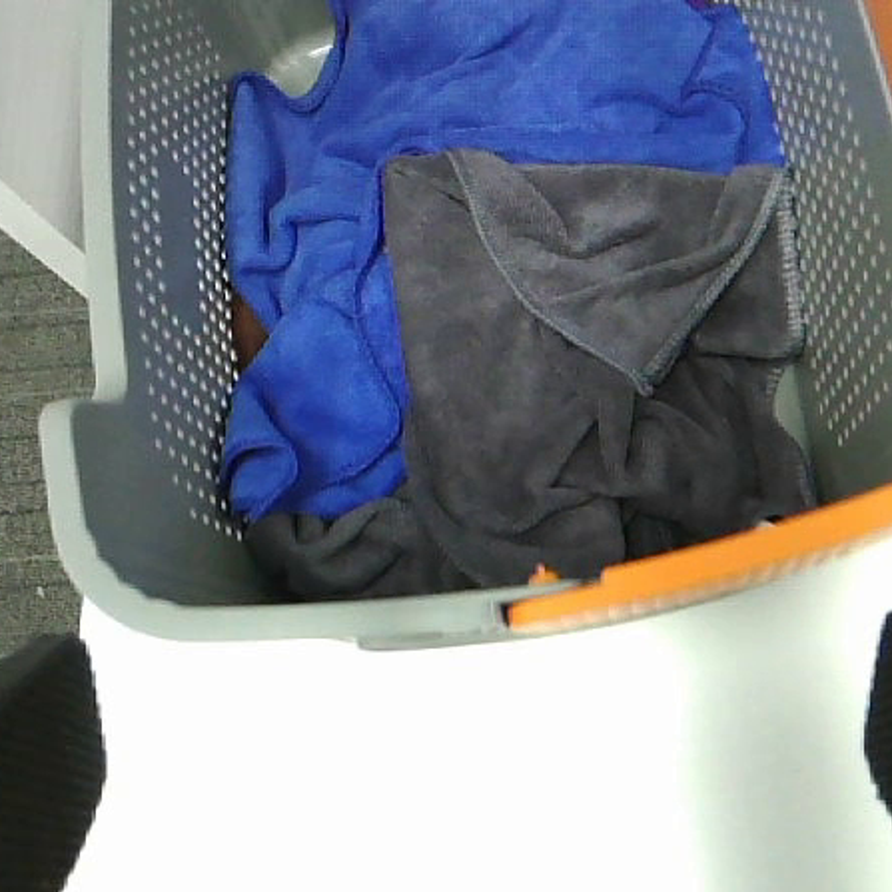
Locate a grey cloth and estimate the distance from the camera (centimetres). column 601, row 340, 40.6cm
